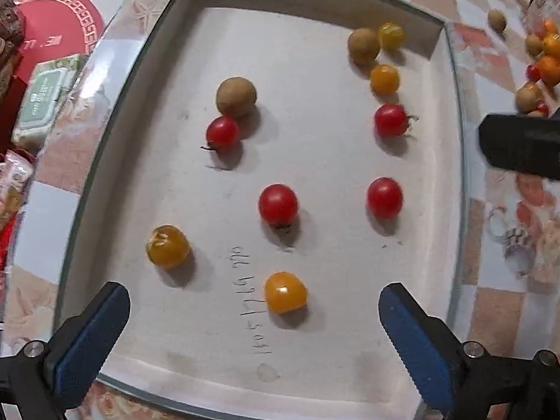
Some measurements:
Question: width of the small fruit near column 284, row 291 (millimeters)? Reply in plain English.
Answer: For the small fruit near column 284, row 291, the width is 21 mm.

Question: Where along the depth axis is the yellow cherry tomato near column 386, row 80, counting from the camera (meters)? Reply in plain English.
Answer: The distance between the lens and the yellow cherry tomato near column 386, row 80 is 0.177 m.

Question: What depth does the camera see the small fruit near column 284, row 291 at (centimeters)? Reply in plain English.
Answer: Measured from the camera, the small fruit near column 284, row 291 is 14.5 cm away.

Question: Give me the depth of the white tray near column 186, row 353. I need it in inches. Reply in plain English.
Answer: The white tray near column 186, row 353 is at a depth of 6.0 in.

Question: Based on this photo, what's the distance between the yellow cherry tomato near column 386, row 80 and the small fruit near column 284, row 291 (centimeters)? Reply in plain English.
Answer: A string stretched from the yellow cherry tomato near column 386, row 80 to the small fruit near column 284, row 291 would measure 14.7 cm.

